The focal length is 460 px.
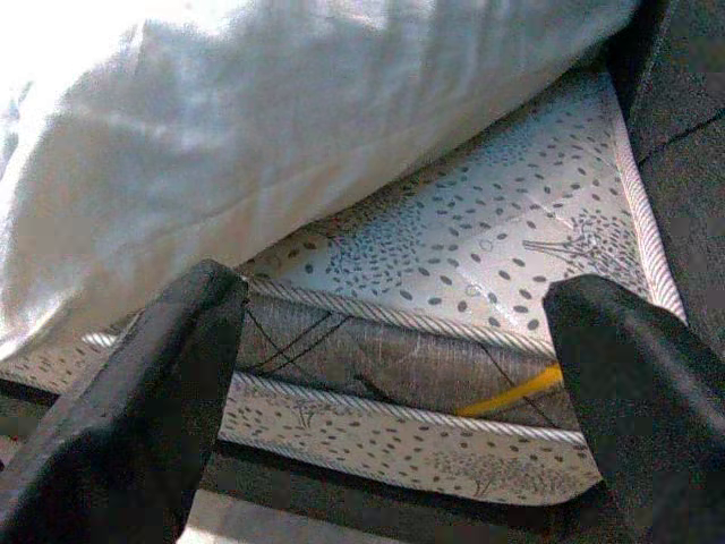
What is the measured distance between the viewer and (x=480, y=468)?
305mm

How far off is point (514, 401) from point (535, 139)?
22.6 centimetres

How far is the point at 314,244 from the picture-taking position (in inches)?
11.41

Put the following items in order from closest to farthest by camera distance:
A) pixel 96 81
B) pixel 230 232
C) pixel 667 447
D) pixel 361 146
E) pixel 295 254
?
pixel 667 447 < pixel 96 81 < pixel 230 232 < pixel 361 146 < pixel 295 254

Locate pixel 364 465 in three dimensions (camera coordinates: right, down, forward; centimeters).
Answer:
(0.2, 15.0, 35.7)

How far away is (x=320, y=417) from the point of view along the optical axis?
30.8 cm

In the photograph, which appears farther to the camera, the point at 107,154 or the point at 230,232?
the point at 230,232

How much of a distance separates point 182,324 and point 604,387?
0.234 ft

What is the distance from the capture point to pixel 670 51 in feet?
1.174

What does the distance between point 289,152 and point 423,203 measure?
0.475ft

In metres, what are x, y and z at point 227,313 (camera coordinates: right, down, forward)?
(-0.025, 0.008, 0.086)

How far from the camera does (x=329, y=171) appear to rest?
222mm

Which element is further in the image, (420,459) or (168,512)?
(420,459)

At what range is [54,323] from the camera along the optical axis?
0.150 metres

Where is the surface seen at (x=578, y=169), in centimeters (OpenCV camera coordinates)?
(17.1, -8.0, 36.7)

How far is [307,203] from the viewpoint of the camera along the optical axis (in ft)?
0.733

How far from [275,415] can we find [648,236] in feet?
0.936

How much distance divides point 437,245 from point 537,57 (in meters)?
0.150

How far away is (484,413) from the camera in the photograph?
10.50 inches

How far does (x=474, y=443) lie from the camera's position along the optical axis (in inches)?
11.04

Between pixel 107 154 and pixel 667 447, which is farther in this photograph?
pixel 107 154

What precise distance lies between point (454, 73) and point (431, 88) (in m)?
0.022

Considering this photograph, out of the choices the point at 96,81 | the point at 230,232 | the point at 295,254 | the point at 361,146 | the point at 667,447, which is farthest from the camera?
the point at 295,254
